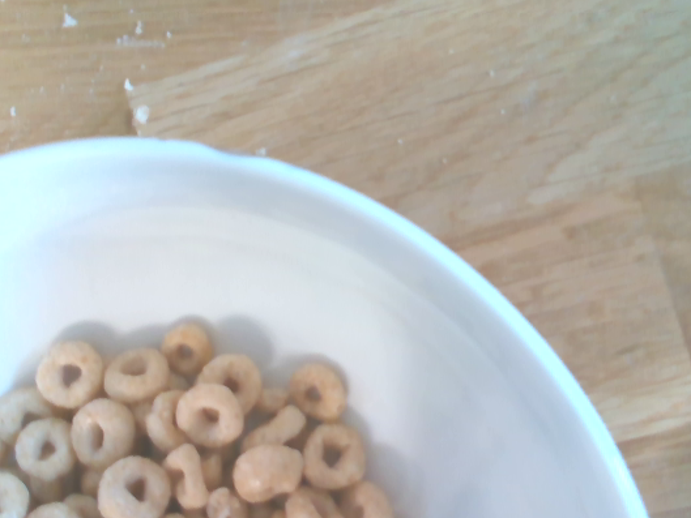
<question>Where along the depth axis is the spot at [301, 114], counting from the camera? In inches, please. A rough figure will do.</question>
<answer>The camera sees the spot at [301, 114] at a depth of 7 inches.</answer>
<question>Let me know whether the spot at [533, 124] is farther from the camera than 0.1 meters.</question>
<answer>yes</answer>
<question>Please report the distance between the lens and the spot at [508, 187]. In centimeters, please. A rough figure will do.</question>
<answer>The spot at [508, 187] sits 16 centimeters from the camera.</answer>
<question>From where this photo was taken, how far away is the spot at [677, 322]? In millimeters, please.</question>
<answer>The distance between the lens and the spot at [677, 322] is 157 millimeters.</answer>
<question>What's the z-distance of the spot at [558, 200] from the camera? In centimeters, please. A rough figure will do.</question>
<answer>In camera coordinates, the spot at [558, 200] has a depth of 16 centimeters.</answer>
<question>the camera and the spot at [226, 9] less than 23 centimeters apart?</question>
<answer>yes</answer>
